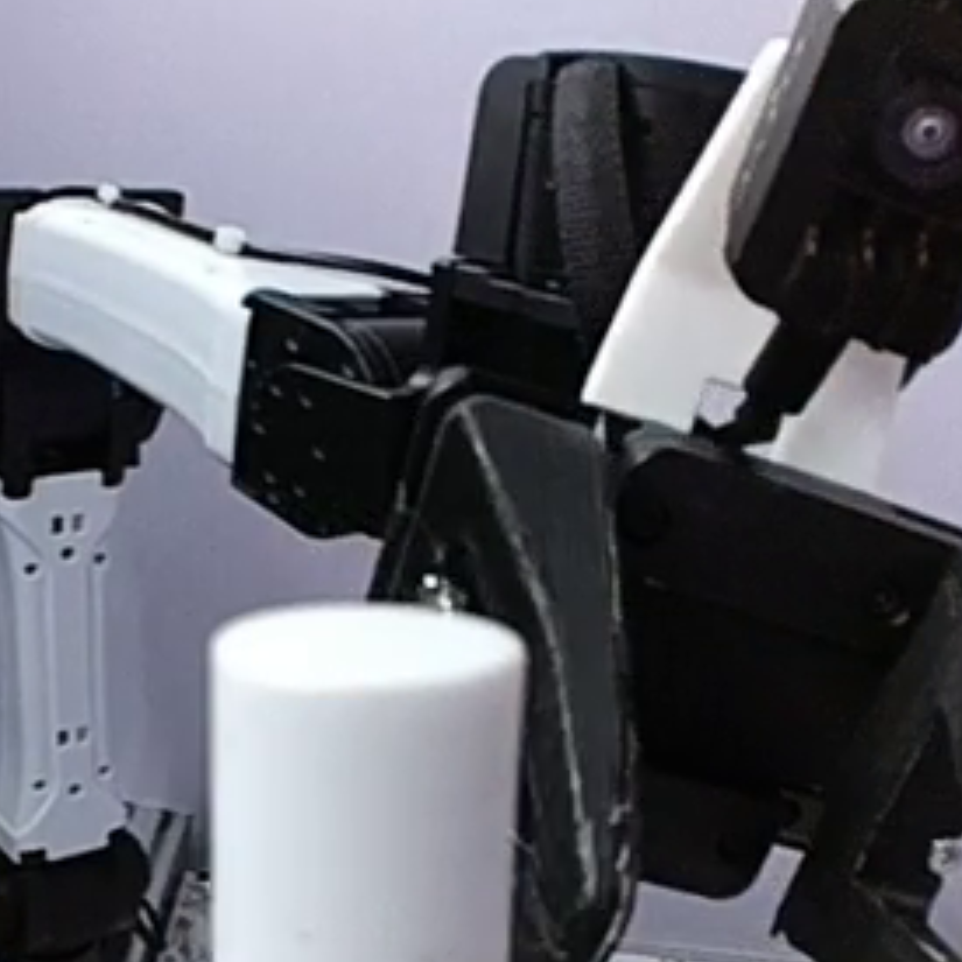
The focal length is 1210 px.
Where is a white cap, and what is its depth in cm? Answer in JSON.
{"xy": [369, 718], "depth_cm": 5.4}
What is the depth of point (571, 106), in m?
0.230
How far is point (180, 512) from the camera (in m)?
0.778
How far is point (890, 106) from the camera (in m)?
0.133
